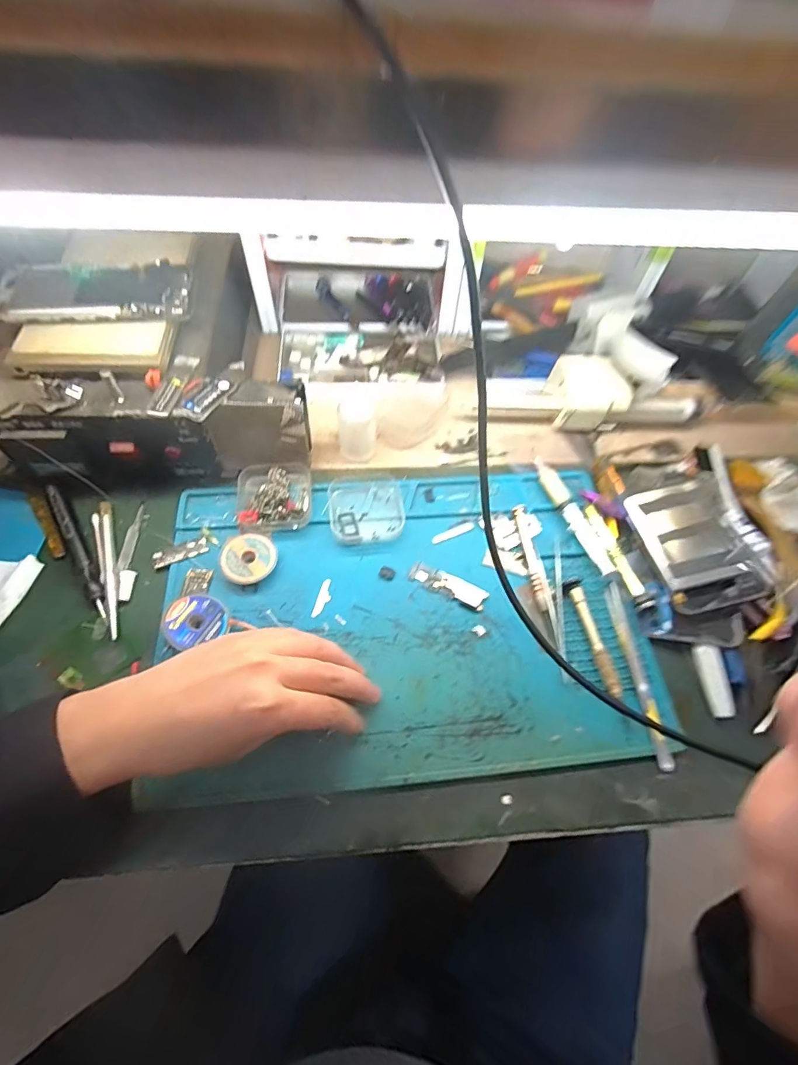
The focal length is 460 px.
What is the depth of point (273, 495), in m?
0.393
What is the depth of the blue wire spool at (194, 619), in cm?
34.3
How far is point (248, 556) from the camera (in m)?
0.370
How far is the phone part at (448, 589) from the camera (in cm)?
37.8
